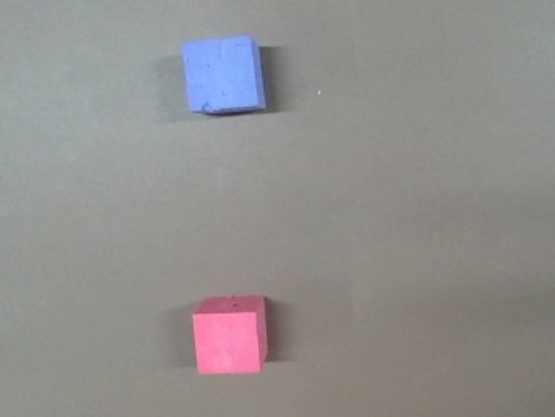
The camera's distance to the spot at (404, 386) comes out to 645 millimetres.
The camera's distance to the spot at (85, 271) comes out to 664 millimetres.
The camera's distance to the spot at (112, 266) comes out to 661 millimetres.
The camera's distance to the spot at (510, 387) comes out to 635 millimetres.
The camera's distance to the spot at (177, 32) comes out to 631 millimetres.
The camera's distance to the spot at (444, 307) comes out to 633 millimetres.
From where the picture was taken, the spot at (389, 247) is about 632 millimetres away.
